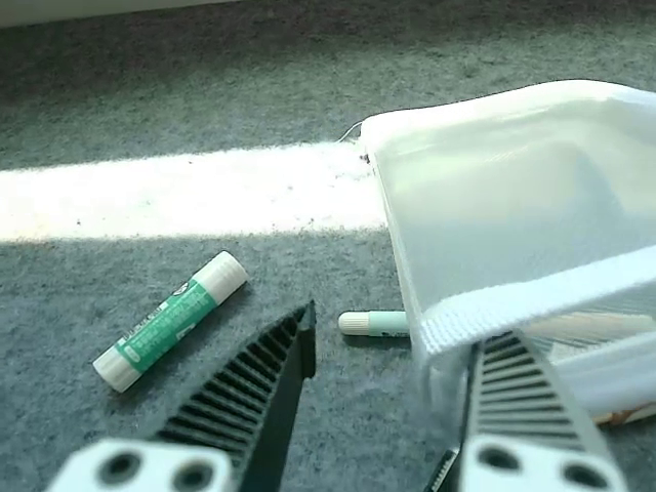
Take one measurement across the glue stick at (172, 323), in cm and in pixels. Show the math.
Real span ≈ 1.8 cm
Edges: (158, 306), (183, 335)
Span in pixels = sqrt((183 - 158)^2 + (335 - 306)^2) = 38 px
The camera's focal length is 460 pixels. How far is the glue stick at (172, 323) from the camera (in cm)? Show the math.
Distance from the camera = focal length * real span / span in pixels = 460 * 1.8 / 38 = 21.8 cm
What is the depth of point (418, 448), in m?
0.194
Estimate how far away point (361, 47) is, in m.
0.357
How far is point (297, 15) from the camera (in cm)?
39.3
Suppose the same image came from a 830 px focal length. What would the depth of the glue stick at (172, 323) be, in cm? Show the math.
Distance from the camera = focal length * real span / span in pixels = 830 * 1.8 / 38 = 39.3 cm
